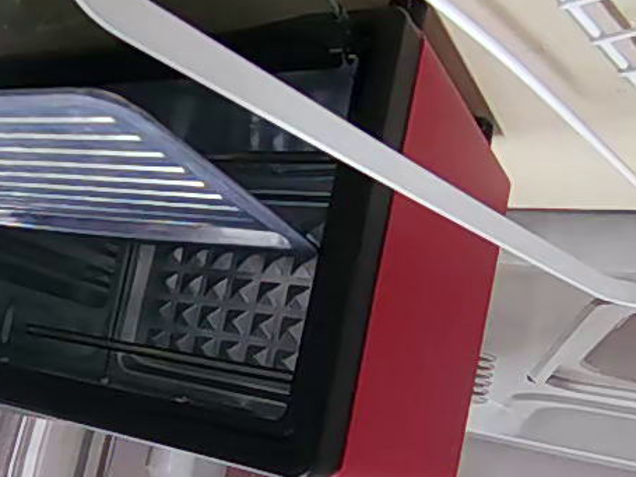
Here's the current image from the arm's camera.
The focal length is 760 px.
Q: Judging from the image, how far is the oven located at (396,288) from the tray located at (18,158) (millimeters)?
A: 144 millimeters
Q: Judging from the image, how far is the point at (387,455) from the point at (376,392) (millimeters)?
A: 33 millimeters
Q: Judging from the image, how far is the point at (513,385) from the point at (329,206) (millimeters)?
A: 294 millimeters
